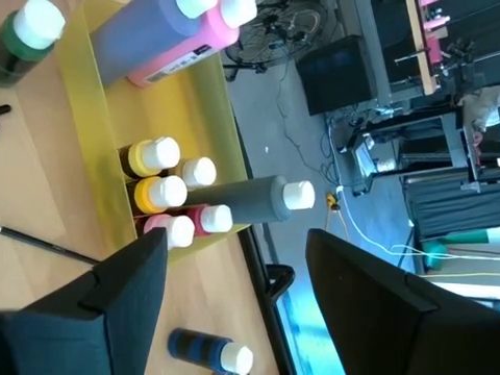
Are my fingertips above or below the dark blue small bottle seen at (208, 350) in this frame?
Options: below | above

above

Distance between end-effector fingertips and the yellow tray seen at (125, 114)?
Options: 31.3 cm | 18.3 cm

31.3 cm

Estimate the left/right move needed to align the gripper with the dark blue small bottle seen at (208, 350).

1.1 cm to the left

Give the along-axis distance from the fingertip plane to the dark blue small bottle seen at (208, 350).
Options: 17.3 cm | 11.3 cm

17.3 cm

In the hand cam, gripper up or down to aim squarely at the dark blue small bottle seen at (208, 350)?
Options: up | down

down

